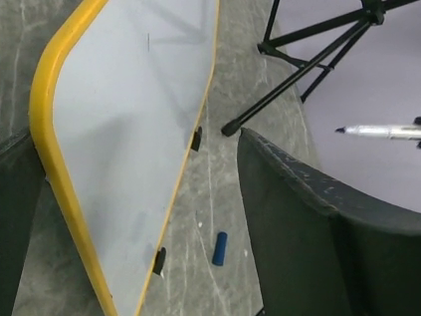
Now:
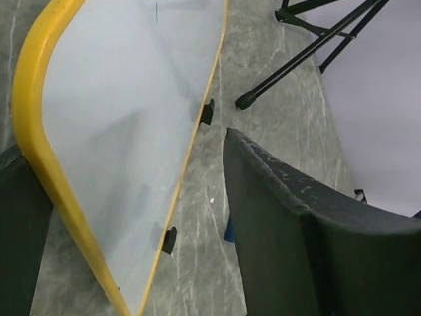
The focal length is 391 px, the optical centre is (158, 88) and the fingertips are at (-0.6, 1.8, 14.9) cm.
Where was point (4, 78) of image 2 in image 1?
[8, 104]
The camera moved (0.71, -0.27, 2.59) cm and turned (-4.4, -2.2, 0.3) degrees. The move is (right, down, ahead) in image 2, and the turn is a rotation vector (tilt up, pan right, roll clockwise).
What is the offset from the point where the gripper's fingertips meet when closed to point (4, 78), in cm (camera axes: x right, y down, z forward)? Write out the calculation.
Same point in image 1: (8, 104)
Lens distortion: small
Corrected for the turn = (8, 104) rotated by (4.4, 2.2, -0.3) degrees = (25, 75)
Shift in x = 25 - 4 = 21 px
Pixels from centre = 25 - 158 = -133 px
Depth = (focal length * move right - pixels from centre * move ahead) / shift = (391 * 0.71 - (-133) * 2.59) / 21 = (277.61 - (-344.47)) / 21 = 622.08 / 21 = 29.6 cm
Right of the camera = (x - centre x) * depth / focal length = (4 - 158) * 29.6 / 391 = -11.7 cm
Down from the camera = (y - centre y) * depth / focal length = (78 - 88) * 29.6 / 391 = -0.8 cm
Offset = (right, down, depth) - fingertips = (-11.7, -0.8, 29.6) - (-0.6, 1.8, 14.9) = (-11.1, -2.6, 14.7) cm
Would closing now pinch that exact spot? no
